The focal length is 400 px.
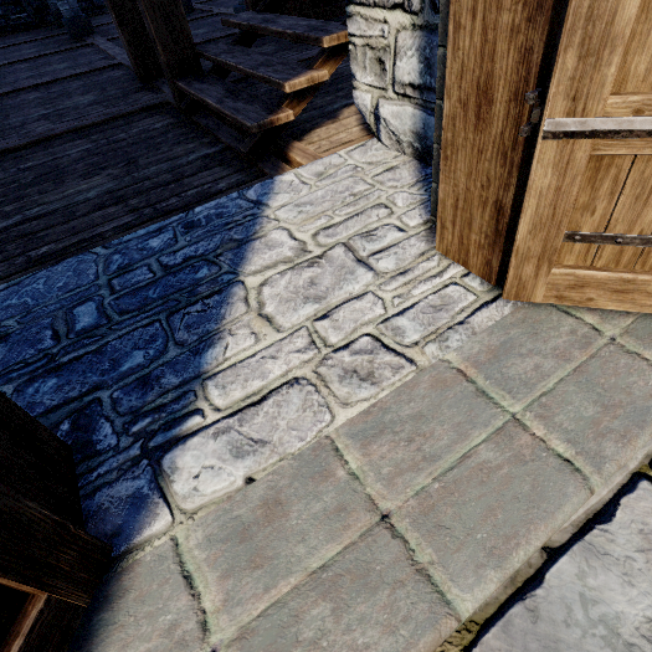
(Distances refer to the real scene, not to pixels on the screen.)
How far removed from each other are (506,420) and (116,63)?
801 cm

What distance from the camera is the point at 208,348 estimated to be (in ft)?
5.66

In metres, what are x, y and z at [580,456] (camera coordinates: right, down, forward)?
(0.76, 0.39, 1.17)

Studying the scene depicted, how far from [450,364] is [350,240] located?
3.12 ft

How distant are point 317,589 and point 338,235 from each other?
5.36 ft

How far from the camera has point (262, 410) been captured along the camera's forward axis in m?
1.47

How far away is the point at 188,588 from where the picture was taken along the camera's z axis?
110 centimetres

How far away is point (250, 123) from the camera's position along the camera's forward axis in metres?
2.75

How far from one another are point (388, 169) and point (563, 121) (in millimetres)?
1684

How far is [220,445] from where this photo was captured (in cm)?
140

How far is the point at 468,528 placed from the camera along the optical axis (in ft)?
3.58

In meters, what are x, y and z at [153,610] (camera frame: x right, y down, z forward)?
(-0.45, 0.75, 1.08)

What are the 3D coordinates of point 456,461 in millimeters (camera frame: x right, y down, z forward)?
(404, 416, 1222)

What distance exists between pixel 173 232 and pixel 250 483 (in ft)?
5.65

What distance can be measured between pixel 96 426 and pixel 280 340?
2.47ft

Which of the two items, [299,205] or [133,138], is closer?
[299,205]

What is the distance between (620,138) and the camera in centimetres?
102

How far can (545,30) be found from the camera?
1019 mm

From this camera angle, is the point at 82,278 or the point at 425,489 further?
the point at 82,278

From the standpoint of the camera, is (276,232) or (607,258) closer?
(607,258)

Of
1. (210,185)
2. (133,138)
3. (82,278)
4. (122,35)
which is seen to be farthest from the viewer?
(122,35)

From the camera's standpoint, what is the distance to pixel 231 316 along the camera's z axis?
185cm

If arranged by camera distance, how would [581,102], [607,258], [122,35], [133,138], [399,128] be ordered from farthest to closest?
[122,35] → [133,138] → [399,128] → [607,258] → [581,102]
